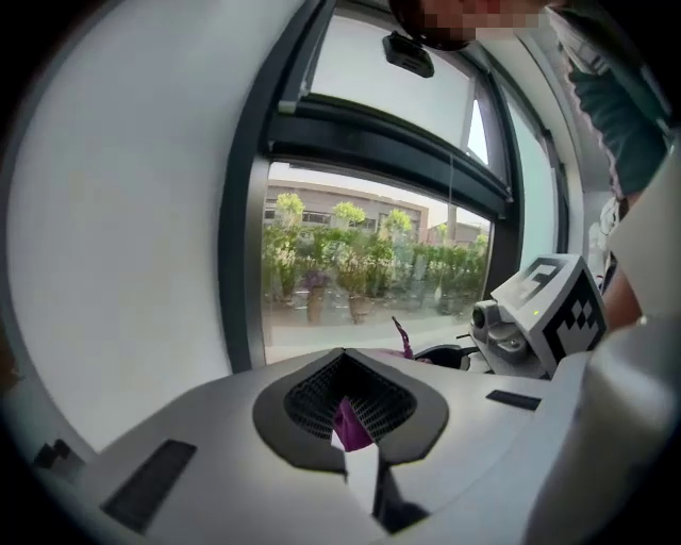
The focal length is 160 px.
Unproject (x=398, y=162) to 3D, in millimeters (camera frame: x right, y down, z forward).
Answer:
(124, -242, 305)

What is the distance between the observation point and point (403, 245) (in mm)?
454

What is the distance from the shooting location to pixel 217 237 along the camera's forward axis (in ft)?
0.680

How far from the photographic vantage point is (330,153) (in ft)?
0.937

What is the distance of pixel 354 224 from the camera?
0.403 metres

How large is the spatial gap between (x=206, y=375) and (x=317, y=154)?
43.9 centimetres

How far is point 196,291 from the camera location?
0.165 meters

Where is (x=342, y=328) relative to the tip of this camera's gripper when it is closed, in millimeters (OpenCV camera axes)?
(-8, 111, 340)

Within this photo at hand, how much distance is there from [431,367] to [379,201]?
414 mm

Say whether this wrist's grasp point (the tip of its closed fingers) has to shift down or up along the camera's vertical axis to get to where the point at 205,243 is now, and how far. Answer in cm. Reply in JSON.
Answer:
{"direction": "up", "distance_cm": 9.2}

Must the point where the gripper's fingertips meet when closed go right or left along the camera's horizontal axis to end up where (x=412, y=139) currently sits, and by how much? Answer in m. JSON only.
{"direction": "right", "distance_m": 0.151}

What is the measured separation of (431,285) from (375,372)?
0.524m

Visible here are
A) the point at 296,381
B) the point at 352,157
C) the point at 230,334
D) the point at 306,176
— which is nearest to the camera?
the point at 296,381

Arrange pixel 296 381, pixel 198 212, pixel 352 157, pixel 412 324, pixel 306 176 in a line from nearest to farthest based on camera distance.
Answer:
pixel 296 381 → pixel 198 212 → pixel 352 157 → pixel 306 176 → pixel 412 324

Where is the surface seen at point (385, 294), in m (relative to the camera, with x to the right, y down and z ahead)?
(0.130, 0.068, 0.467)

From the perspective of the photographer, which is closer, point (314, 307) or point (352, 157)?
point (352, 157)

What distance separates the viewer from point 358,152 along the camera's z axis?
0.920 ft

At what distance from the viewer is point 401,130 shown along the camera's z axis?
273 millimetres

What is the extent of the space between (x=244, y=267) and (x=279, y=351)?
0.950 feet

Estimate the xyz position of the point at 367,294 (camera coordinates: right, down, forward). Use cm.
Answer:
(7.2, 6.5, 45.1)

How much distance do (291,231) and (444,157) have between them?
43.2cm

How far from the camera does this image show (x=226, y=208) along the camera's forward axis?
0.670 feet

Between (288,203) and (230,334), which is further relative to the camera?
(288,203)

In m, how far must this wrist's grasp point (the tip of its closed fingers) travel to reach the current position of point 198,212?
0.231

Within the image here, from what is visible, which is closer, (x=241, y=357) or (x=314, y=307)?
(x=241, y=357)

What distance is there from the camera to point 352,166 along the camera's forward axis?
337 millimetres

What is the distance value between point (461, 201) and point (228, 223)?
2.013 ft
